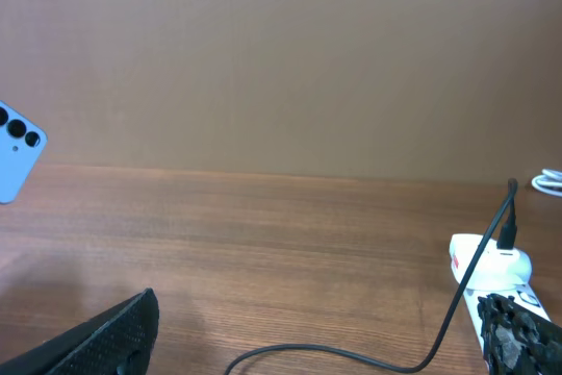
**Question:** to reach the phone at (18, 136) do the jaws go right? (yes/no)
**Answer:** No.

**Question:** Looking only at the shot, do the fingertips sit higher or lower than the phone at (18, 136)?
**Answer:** Lower.

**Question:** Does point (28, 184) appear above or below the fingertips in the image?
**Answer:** Above.

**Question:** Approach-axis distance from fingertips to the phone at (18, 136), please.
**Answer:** 189 millimeters.

